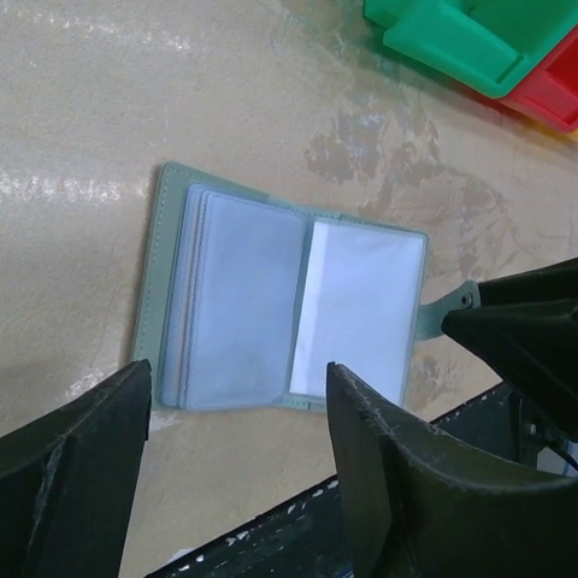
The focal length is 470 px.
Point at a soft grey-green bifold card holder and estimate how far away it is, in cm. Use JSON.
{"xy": [264, 288], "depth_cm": 21.7}
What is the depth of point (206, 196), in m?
0.196
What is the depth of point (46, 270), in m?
0.170
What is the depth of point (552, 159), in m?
0.440
